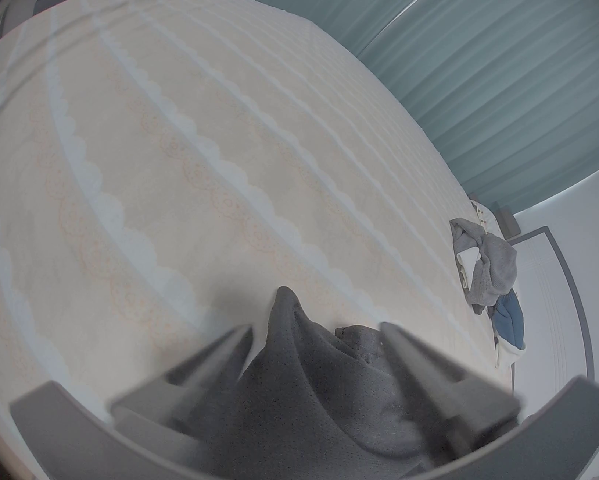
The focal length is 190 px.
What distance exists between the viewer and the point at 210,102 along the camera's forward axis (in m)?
0.140

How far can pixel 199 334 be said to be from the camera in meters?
0.088

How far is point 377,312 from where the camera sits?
157 mm

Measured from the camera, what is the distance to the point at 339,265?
0.152 metres

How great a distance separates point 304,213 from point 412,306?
0.525 ft

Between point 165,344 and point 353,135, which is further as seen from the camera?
point 353,135

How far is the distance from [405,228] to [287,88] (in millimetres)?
251

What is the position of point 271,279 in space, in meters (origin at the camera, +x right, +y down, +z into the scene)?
(-0.018, 0.025, 0.120)

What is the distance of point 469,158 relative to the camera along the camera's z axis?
0.976 meters

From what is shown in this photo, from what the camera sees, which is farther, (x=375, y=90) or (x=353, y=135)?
(x=375, y=90)

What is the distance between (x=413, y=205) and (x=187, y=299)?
33.1 cm

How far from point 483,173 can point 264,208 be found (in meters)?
1.672

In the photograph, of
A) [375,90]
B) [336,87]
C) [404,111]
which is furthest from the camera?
[404,111]

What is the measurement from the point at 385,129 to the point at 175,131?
1.399 ft

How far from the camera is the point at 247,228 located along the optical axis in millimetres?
122

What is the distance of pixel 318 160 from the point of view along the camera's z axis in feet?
0.612

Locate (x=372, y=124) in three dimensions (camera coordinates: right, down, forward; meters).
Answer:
(0.145, -0.232, 0.330)

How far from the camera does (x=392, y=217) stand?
22.8 cm

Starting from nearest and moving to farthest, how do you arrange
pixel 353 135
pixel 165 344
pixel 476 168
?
pixel 165 344 < pixel 353 135 < pixel 476 168

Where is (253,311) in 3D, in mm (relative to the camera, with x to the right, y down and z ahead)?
(-27, 42, 107)

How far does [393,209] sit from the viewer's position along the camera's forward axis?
23.7 centimetres

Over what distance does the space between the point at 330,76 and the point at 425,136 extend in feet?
2.520

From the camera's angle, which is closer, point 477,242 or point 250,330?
point 250,330
